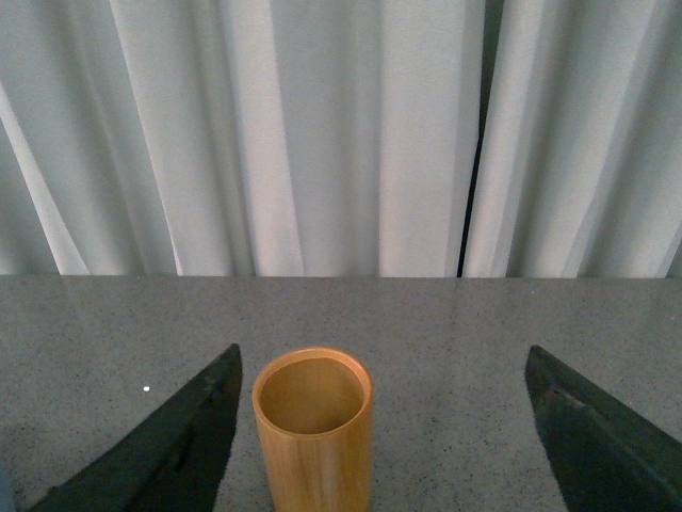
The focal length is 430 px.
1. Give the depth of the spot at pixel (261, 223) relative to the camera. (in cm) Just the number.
62.1
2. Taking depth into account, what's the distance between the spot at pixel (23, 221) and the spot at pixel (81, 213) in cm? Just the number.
13.1
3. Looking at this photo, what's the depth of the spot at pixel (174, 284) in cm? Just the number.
64.0
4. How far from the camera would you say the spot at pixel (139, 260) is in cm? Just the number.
71.1
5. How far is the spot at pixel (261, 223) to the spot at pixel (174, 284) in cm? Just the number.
16.5
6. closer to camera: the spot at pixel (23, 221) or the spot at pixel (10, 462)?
spot at pixel (10, 462)
